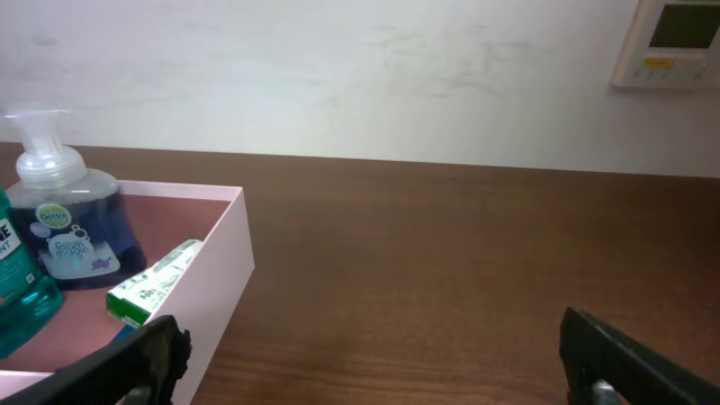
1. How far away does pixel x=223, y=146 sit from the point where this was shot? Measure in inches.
25
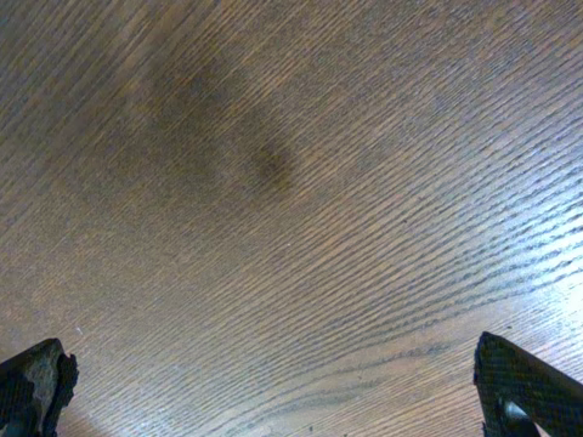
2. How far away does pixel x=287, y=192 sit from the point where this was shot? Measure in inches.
7
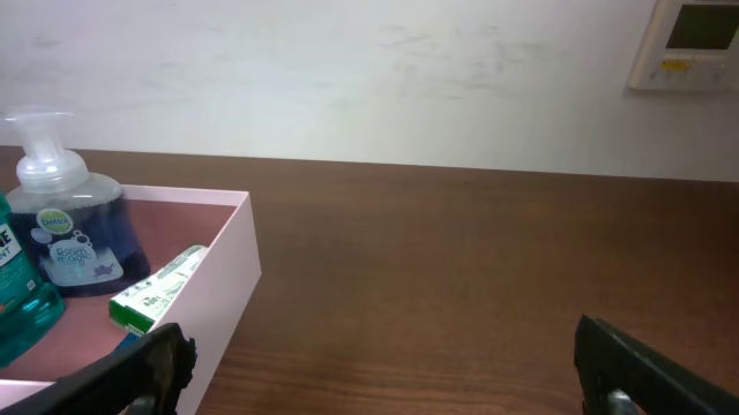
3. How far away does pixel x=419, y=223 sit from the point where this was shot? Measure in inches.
18
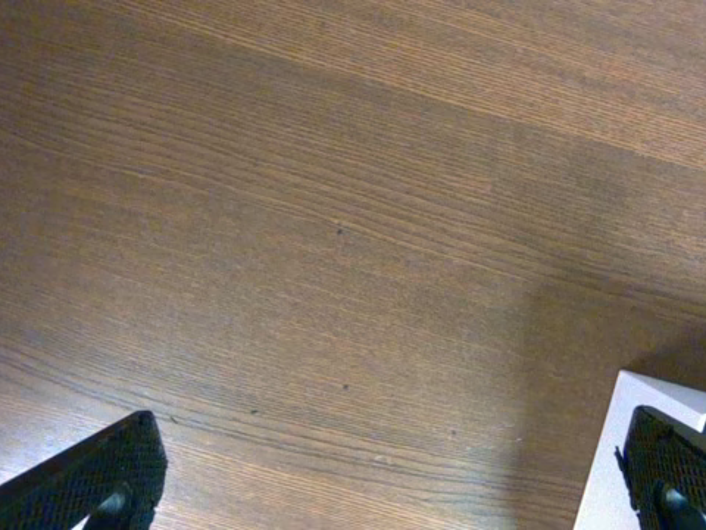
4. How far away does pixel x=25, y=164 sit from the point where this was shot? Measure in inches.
14
